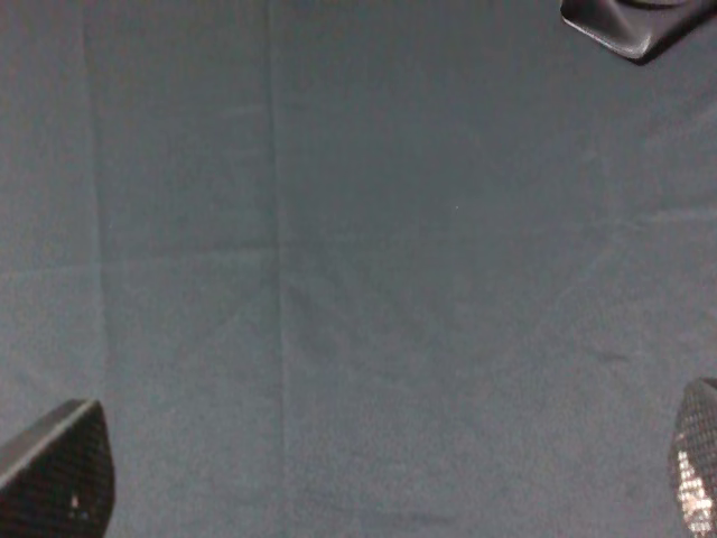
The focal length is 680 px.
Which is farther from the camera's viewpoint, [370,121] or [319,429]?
[370,121]

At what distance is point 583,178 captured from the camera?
1.393 ft

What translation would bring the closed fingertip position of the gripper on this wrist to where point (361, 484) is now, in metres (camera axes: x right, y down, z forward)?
(-0.005, 0.072, 0.205)

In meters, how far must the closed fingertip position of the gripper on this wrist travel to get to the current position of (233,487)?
0.22

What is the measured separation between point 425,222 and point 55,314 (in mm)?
211

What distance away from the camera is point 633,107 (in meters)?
0.45

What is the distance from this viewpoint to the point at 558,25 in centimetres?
49.0

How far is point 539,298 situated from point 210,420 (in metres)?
0.19

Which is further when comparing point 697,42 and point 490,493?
point 697,42

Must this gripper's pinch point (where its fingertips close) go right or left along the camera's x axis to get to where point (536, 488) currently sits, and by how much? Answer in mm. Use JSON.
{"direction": "right", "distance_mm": 79}

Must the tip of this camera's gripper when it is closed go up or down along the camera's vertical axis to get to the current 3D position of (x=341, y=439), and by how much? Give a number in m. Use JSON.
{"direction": "down", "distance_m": 0.053}

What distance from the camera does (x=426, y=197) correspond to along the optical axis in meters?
0.41

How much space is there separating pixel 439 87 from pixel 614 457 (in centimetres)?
37.5

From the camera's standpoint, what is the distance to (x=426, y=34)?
482 mm

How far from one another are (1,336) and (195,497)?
0.447ft

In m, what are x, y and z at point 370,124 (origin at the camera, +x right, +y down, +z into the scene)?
(0.003, -0.096, 0.440)

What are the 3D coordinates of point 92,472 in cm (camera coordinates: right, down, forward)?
(-3.8, 2.8, 9.5)

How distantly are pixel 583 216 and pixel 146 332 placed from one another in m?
0.26

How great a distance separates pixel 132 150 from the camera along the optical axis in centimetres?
42.1

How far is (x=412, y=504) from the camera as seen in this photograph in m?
0.33

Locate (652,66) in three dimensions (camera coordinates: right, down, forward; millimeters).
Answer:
(198, -142, 472)

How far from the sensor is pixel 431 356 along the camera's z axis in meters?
0.36

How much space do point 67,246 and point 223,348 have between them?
0.11 metres

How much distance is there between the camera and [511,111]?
1.475 feet
